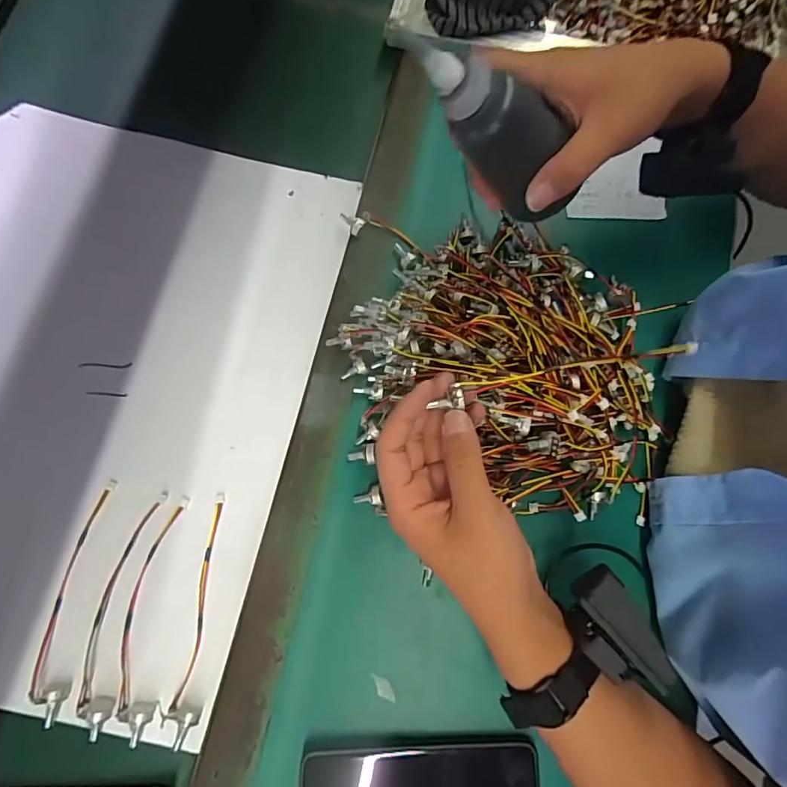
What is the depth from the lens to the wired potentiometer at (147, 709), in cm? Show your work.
Edge pixels: (170, 514), (133, 748)
Actual size across the line of sight ~ 18.2 cm
Size in pixels = sqrt((170 - 133)**2 + (748 - 514)**2) = 237 px
Focal length ~ 500 px
Depth = focal length * actual size / size in pixels = 500 * 18.2 / 237 = 38.4 cm
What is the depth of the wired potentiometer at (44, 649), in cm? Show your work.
Edge pixels: (104, 487), (50, 726)
Actual size across the line of sight ~ 18.8 cm
Size in pixels = sqrt((104 - 50)**2 + (726 - 487)**2) = 245 px
Depth = focal length * actual size / size in pixels = 500 * 18.8 / 245 = 38.4 cm
